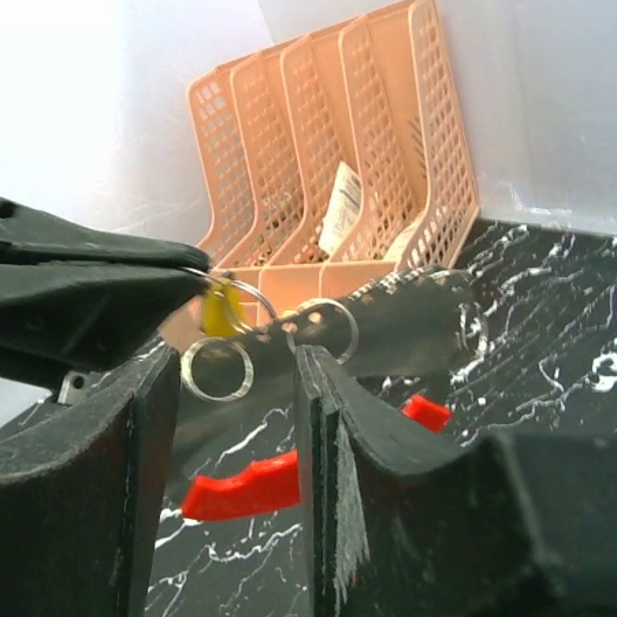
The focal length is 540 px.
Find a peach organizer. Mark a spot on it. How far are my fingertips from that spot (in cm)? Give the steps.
Where the fingertips would meet: pixel (235, 354), depth ~ 14.9 cm
Peach organizer: pixel (356, 93), depth ~ 61.6 cm
Ahead = object depth - fingertip depth = 61.6 - 14.9 = 46.7 cm
Right of the fingertips ~ 11.3 cm
Down from the fingertips ~ -24.6 cm
Straight-line distance = sqrt(ahead**2 + right**2 + down**2) = sqrt(46.7**2 + 11.3**2 + (-24.6)**2) = 54.0 cm
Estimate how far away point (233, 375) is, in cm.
17.3
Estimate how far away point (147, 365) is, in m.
0.122
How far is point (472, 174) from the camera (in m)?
0.681
